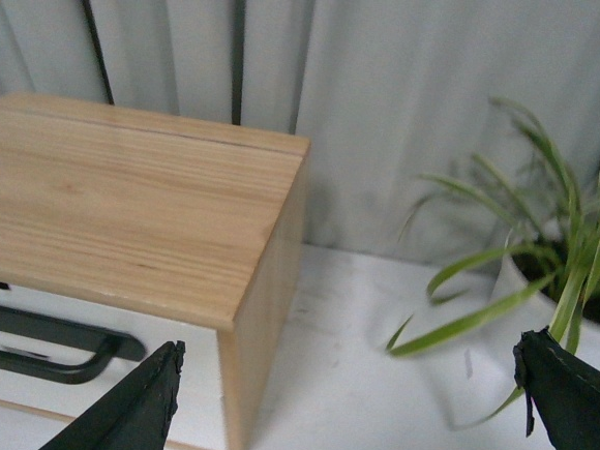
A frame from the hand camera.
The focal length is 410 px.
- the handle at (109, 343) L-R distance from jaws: left: 134 mm
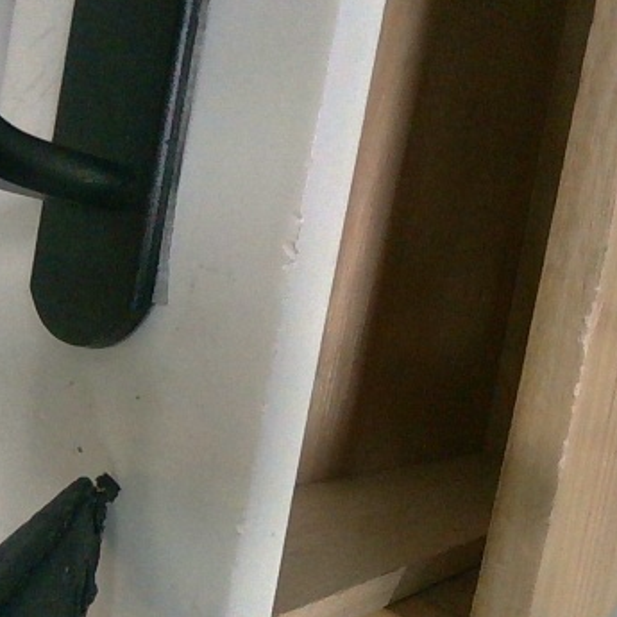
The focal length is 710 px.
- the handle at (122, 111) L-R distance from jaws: left: 35 mm
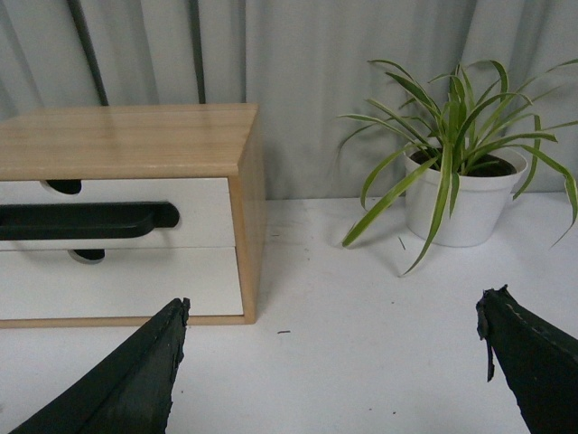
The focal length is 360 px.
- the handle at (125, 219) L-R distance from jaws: left: 161 mm
